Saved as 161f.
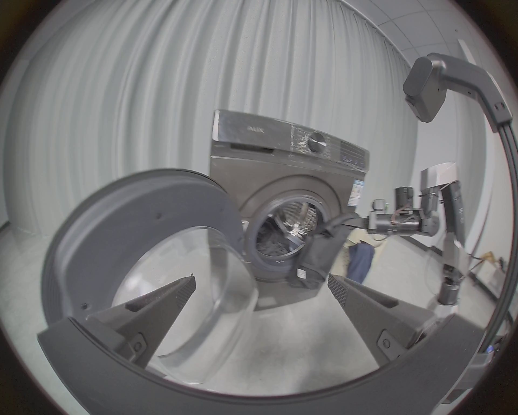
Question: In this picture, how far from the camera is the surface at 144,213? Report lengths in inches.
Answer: 4.7 in

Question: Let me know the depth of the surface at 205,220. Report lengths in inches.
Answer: 8.7 in

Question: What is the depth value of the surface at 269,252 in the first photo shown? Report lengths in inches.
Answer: 27.3 in

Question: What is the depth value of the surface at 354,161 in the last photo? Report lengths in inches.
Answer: 17.2 in

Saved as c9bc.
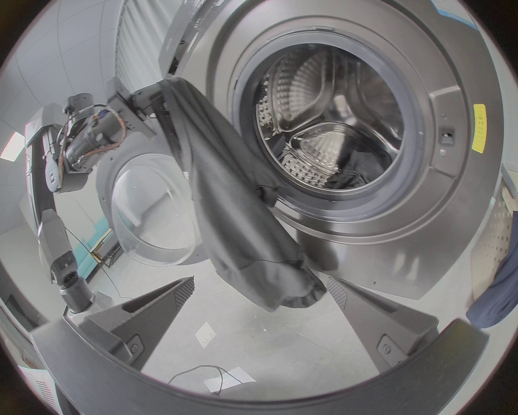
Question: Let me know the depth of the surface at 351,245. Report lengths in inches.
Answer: 11.3 in

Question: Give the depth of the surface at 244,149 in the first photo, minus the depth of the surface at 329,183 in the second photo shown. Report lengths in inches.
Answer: -4.3 in

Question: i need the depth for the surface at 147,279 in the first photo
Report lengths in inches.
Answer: 5.1 in

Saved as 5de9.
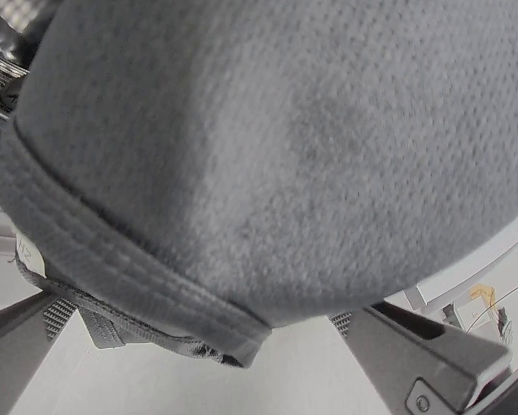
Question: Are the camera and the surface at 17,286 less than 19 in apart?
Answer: yes

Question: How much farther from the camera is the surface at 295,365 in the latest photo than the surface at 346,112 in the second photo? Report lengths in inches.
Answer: 13.0 in

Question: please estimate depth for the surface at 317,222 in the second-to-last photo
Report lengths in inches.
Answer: 13.0 in

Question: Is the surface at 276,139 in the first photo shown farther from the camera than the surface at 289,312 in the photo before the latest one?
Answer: no

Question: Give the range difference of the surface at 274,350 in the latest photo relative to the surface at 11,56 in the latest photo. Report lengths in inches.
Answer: 16.6 in

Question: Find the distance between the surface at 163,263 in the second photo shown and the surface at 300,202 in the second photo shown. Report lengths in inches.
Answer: 17.5 in

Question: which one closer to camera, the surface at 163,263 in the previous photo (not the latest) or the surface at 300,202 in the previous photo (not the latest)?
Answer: the surface at 300,202 in the previous photo (not the latest)

